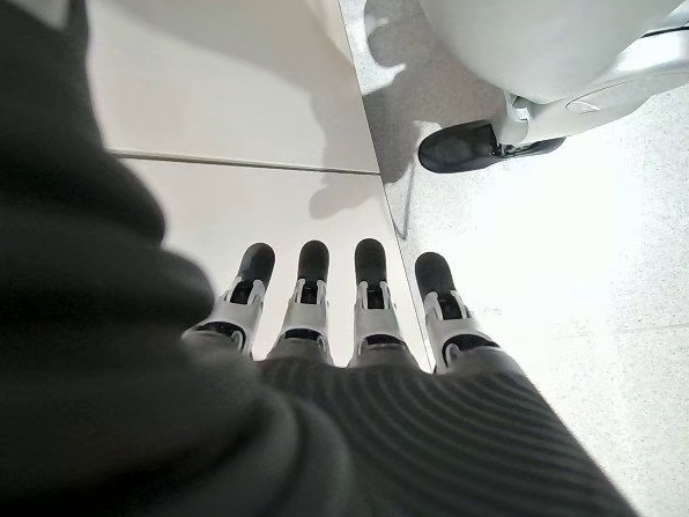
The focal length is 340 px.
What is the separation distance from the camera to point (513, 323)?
0.518 metres

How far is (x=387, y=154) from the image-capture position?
0.526 m

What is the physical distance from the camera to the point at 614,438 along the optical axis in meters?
0.491

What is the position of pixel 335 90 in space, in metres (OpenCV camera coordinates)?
(-0.009, -0.172, 0.354)

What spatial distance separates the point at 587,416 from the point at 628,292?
18.4cm

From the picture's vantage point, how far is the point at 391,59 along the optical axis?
500 mm

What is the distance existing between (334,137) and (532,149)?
0.903 ft

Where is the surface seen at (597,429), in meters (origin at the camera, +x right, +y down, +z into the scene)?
(0.351, 0.239, 0.498)

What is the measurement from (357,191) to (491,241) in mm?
254

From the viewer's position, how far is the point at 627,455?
0.486 m

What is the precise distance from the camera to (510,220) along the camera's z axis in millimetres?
498

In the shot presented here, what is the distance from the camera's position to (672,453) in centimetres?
46.5

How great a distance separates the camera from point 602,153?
1.463 ft

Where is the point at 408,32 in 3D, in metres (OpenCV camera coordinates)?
(0.088, -0.312, 0.485)

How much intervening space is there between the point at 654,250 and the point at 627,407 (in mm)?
213

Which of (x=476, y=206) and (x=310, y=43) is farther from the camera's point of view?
(x=476, y=206)

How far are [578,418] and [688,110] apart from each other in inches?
16.10

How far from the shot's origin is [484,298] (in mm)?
526

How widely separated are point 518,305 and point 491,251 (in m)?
0.086

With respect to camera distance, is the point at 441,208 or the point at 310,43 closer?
the point at 310,43
